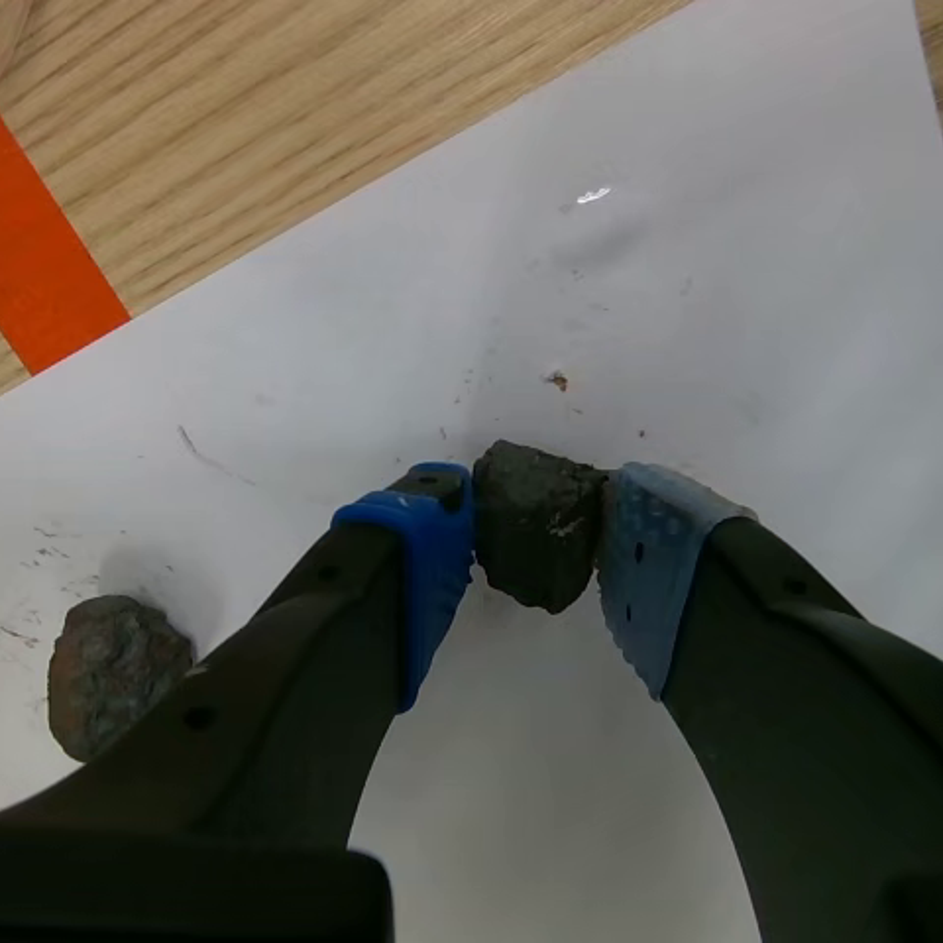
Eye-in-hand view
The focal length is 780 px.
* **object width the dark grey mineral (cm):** 2.2
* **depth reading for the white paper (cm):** 11.4
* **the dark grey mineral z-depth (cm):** 12.5
